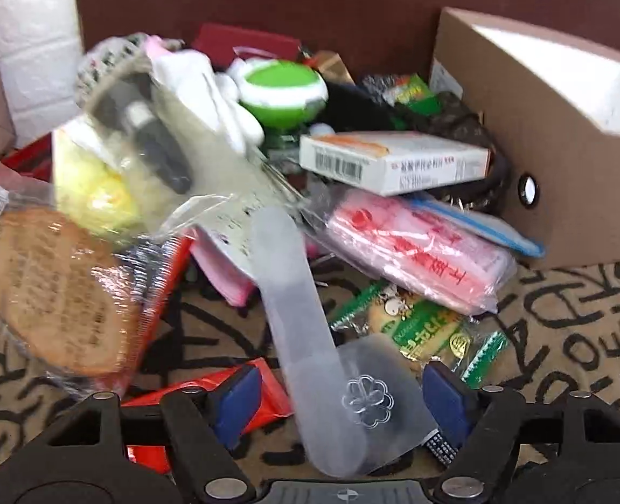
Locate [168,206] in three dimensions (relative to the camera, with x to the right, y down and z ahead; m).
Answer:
(-0.065, -0.021, 0.176)

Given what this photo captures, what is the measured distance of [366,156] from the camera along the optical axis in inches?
7.73

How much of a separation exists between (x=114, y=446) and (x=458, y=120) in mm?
328

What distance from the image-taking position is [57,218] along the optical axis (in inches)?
7.15

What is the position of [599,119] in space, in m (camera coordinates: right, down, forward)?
(0.407, -0.198, 0.442)

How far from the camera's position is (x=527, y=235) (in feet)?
0.836

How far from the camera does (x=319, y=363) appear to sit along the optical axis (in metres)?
0.173

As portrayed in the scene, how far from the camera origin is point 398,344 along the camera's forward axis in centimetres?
18.4

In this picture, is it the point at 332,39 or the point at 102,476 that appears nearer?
the point at 102,476

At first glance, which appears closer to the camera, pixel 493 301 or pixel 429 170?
pixel 493 301

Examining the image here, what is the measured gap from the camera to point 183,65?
9.37 inches

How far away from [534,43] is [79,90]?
1.530ft

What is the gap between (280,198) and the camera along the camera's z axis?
242 mm

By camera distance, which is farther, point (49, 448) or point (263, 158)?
point (263, 158)

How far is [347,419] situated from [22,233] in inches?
7.84

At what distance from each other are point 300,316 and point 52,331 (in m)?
0.130

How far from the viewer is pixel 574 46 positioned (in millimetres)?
370

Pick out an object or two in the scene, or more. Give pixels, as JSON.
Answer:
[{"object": "clear plastic scoop", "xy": [299, 297]}]
